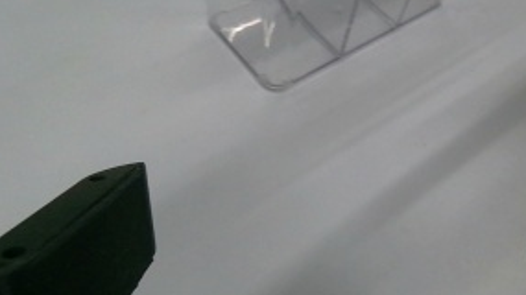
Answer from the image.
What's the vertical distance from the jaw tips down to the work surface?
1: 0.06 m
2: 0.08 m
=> 1
